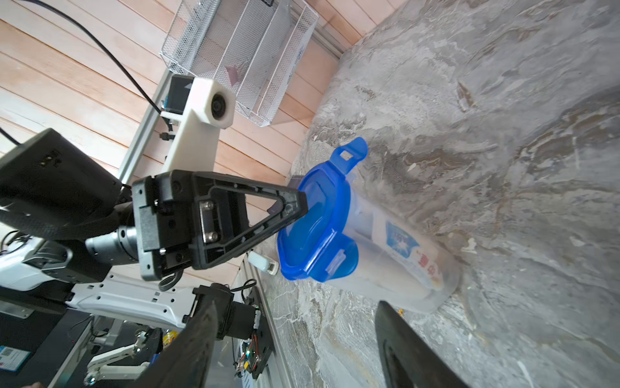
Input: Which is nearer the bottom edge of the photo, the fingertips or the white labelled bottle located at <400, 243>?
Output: the fingertips
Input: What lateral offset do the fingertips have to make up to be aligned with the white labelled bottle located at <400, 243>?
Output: right 7.8 cm
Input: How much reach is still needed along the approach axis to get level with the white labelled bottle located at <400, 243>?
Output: 7.0 cm
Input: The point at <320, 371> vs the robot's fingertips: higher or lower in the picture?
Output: lower
